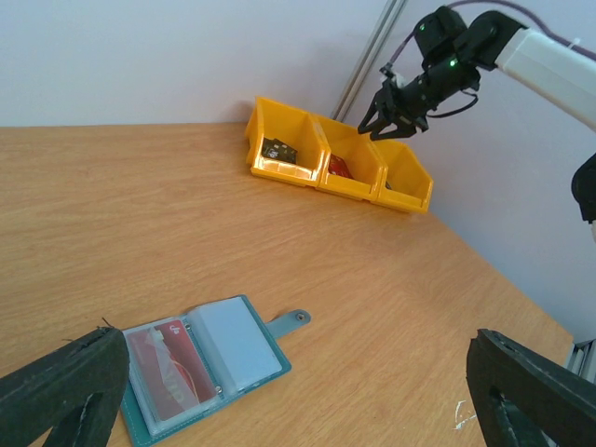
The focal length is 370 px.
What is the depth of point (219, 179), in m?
0.584
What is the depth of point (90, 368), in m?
0.078
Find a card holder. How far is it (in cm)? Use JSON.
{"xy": [199, 358], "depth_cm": 34.6}
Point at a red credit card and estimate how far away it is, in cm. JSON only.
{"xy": [174, 374], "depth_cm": 32.3}
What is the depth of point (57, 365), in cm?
7.2
